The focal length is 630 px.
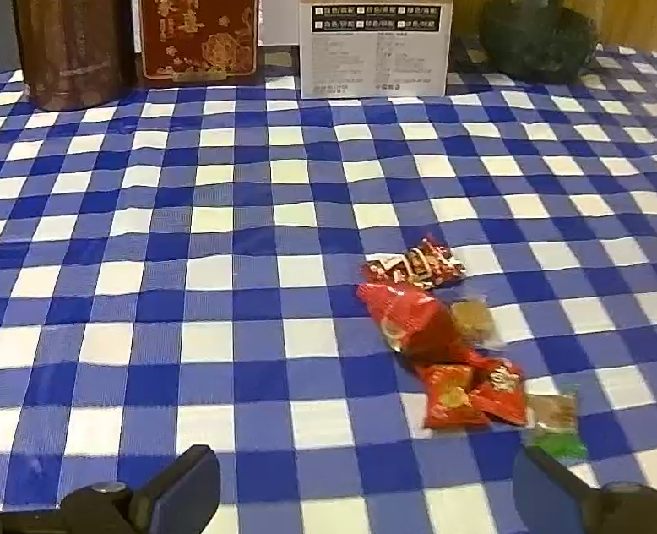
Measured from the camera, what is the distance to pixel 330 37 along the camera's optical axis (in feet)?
1.715

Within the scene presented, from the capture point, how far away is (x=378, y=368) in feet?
1.057

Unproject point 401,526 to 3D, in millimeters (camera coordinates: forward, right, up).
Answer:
(252, 30, -111)

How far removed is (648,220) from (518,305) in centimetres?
16.0

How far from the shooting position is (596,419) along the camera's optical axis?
0.965ft

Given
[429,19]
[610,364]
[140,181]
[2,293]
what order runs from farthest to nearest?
[429,19] → [140,181] → [2,293] → [610,364]

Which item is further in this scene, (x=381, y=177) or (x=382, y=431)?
(x=381, y=177)

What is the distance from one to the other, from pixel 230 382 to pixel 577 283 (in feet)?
0.725

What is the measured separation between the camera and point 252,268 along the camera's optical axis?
0.377m

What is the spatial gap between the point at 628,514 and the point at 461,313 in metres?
0.264

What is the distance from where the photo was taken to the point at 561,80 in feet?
1.975

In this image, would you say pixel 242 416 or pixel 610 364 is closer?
pixel 242 416

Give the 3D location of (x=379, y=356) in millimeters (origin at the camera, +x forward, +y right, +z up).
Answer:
(328, 27, -47)

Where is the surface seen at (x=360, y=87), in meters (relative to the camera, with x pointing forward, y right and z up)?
(0.555, 0.027, 0.163)

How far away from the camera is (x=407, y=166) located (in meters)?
0.473

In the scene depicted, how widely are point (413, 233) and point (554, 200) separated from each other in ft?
0.392

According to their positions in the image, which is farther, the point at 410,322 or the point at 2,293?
the point at 2,293

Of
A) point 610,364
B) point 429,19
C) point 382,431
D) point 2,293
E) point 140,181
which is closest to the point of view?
point 382,431

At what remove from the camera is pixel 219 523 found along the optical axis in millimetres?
250

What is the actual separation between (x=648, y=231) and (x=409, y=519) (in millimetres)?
293

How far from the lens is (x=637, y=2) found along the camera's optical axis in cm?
67.5

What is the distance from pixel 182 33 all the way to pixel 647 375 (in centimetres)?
46.5

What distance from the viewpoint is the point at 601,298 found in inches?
14.34
